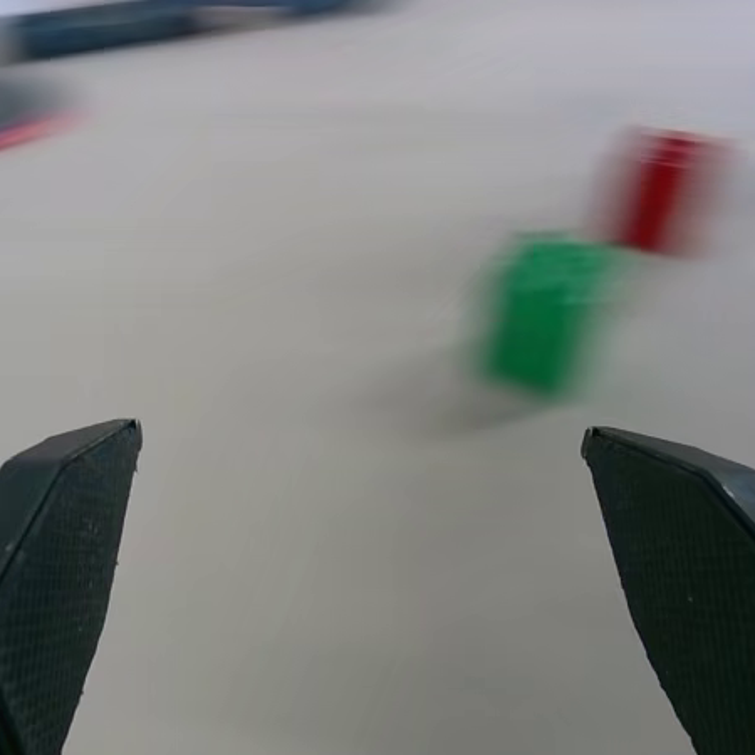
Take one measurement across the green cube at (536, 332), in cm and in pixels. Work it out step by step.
Physical span ≈ 4.8 cm
Edges: (523, 385), (560, 235)
Span in the image = √((560 - 523)² + (385 - 235)²) = 154 px
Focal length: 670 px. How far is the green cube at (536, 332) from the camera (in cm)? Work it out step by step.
Distance from the camera = focal length × physical span / span in the image = 670 × 4.8 / 154 = 20.9 cm
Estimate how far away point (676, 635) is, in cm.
7.6
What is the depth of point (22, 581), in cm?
6.3
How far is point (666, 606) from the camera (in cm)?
7.9
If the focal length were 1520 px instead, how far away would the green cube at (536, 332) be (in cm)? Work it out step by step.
Distance from the camera = focal length × physical span / span in the image = 1520 × 4.8 / 154 = 47.4 cm
